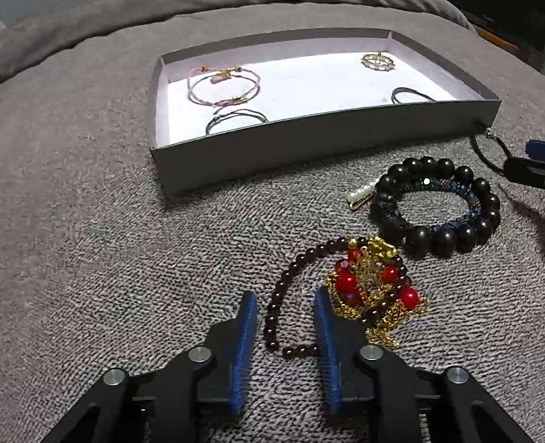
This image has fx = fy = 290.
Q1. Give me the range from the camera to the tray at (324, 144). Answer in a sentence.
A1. Seen from the camera, the tray at (324, 144) lies at a depth of 17.2 cm.

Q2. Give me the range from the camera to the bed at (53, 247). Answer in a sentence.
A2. Seen from the camera, the bed at (53, 247) lies at a depth of 14.6 cm.

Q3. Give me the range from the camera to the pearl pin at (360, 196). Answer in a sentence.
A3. Seen from the camera, the pearl pin at (360, 196) lies at a depth of 15.8 cm.

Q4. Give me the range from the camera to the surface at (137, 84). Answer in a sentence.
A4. Seen from the camera, the surface at (137, 84) lies at a depth of 28.1 cm.

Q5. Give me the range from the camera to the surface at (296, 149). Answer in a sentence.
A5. Seen from the camera, the surface at (296, 149) lies at a depth of 16.9 cm.

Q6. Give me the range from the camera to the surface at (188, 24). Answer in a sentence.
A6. Seen from the camera, the surface at (188, 24) lies at a depth of 45.9 cm.

